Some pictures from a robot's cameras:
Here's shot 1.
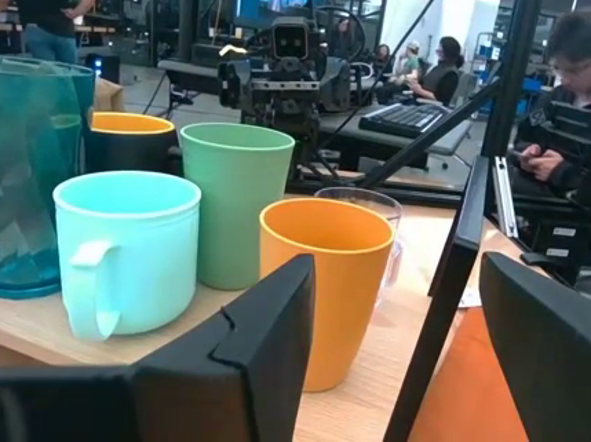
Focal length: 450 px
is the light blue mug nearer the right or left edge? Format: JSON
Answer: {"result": "left"}
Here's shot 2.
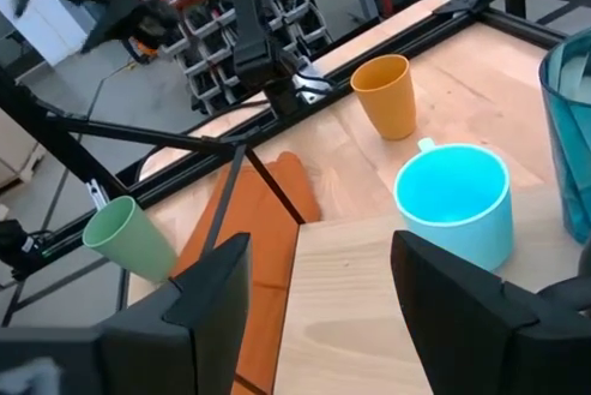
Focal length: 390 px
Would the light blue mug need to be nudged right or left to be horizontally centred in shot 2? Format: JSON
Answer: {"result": "left"}
